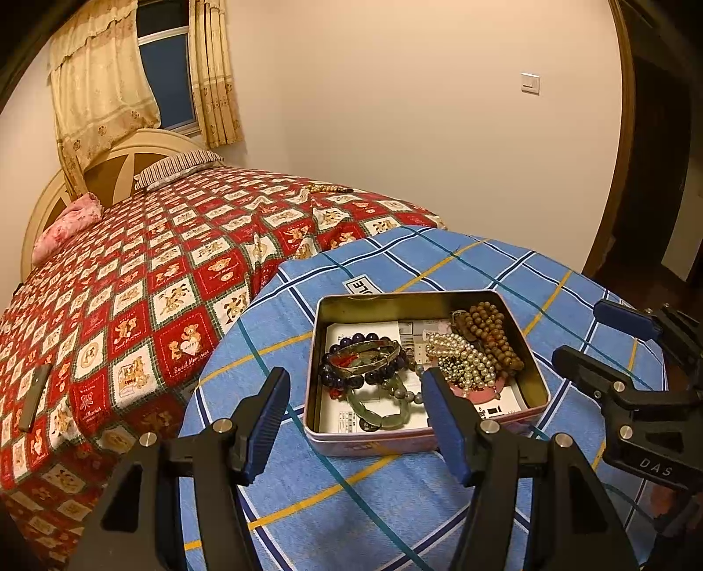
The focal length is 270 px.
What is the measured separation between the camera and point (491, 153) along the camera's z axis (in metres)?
1.002

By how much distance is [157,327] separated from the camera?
1.028 feet

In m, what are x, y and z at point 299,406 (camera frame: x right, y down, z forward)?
(-0.049, 0.093, 0.226)

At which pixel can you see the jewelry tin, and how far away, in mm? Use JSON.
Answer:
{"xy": [534, 374], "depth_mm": 193}

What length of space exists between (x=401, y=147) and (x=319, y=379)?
1477mm

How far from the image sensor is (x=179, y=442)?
0.223ft

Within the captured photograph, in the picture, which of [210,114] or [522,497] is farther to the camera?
[210,114]

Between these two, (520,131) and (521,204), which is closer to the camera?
(520,131)

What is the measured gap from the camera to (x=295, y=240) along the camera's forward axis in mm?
458

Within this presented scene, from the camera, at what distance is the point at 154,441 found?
6.0 cm

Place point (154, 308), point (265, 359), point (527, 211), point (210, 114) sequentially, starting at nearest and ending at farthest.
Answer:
point (265, 359)
point (154, 308)
point (527, 211)
point (210, 114)

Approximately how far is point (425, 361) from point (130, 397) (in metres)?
0.361

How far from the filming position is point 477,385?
221mm

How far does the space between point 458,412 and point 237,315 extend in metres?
0.329

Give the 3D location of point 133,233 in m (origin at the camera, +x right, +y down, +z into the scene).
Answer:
(-0.754, -0.236, 0.674)

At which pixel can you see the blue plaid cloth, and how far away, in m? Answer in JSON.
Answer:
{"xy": [462, 264], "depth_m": 0.370}

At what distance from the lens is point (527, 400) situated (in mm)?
201

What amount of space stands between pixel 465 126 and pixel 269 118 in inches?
66.18

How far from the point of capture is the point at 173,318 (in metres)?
0.328
